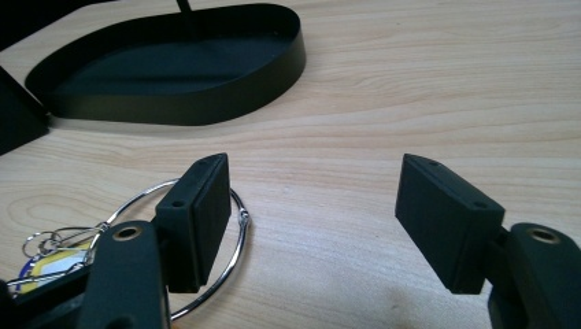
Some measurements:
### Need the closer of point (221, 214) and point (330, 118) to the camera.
point (221, 214)

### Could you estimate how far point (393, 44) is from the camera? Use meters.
0.254

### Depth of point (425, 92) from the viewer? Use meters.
0.201

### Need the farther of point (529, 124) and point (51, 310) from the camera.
point (529, 124)

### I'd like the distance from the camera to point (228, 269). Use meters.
0.135

